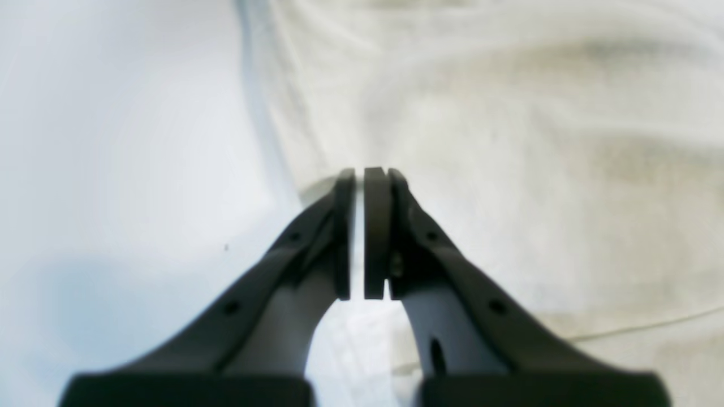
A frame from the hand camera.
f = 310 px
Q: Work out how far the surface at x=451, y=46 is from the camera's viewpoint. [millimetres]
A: 116 millimetres
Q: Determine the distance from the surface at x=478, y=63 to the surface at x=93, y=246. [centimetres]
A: 19.6 centimetres
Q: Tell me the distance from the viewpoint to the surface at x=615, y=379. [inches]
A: 1.6 inches
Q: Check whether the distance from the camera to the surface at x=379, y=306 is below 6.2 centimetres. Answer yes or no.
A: No
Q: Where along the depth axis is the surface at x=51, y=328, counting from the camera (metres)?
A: 0.164 metres
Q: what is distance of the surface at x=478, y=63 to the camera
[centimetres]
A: 11.6 centimetres
